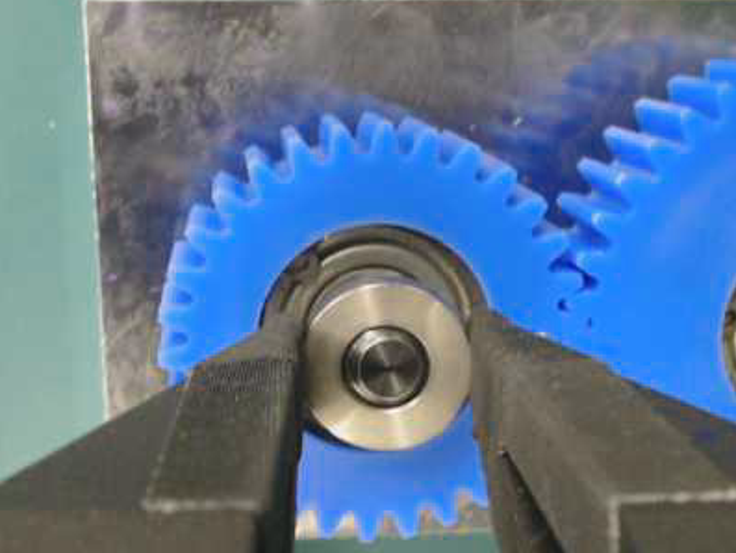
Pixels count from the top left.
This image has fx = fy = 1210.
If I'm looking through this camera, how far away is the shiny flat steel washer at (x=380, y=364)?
16.0 centimeters.

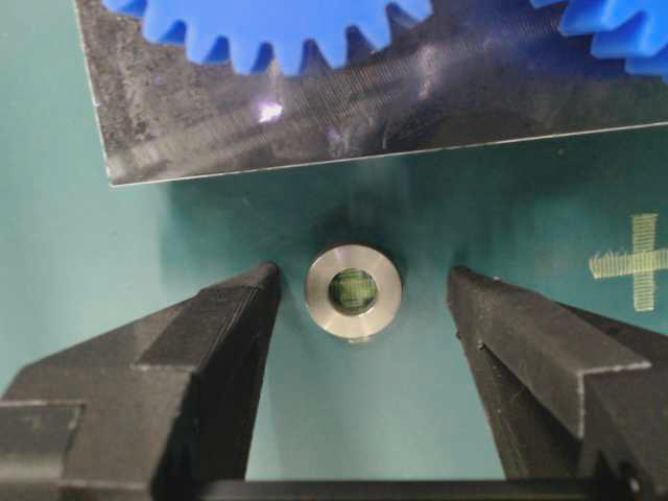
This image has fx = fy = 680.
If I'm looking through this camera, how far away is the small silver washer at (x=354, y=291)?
16.8 centimeters.

